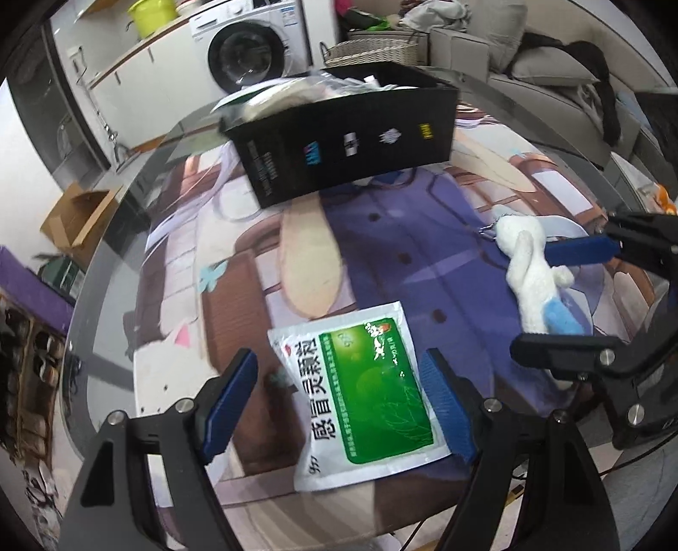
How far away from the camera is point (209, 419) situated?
0.065 metres

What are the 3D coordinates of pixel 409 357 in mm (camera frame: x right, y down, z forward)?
(34, 39, 119)

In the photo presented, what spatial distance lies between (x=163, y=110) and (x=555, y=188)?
2062 mm

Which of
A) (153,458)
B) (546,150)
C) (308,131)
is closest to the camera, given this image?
(153,458)

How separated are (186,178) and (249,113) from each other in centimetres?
16.9

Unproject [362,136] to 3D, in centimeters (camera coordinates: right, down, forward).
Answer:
(1.7, -9.9, 16.8)

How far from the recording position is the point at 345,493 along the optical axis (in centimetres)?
8.8

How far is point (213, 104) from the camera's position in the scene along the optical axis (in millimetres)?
443

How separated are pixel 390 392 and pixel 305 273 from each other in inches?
3.26

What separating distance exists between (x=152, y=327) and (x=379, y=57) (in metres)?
1.157

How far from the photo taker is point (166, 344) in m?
0.138

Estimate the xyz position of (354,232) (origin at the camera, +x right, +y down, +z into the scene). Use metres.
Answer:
(0.010, -0.028, 0.169)

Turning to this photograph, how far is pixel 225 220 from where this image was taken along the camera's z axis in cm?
19.3

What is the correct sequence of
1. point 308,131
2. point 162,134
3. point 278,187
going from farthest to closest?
1. point 162,134
2. point 278,187
3. point 308,131

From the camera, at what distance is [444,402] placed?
0.270 feet

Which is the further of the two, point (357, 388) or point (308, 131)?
point (308, 131)

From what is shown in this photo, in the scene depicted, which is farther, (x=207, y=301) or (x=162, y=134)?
(x=162, y=134)

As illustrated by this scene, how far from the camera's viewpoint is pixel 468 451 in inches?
2.29

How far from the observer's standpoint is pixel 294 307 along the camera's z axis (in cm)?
14.4

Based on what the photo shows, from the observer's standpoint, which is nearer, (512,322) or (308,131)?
(512,322)

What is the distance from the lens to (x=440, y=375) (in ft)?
0.293

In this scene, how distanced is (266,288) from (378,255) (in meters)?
0.069

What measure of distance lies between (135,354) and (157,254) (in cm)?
8.8
